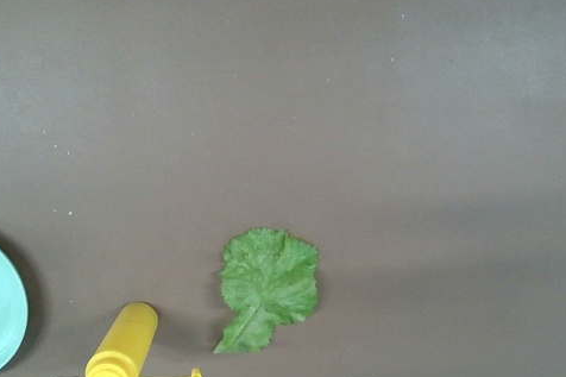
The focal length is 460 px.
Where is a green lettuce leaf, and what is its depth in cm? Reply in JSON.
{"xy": [270, 265], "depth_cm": 53.3}
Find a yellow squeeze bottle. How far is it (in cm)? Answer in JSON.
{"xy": [112, 372], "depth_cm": 40.5}
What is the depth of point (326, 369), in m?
0.571
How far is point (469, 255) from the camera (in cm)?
54.5
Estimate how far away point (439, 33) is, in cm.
49.8
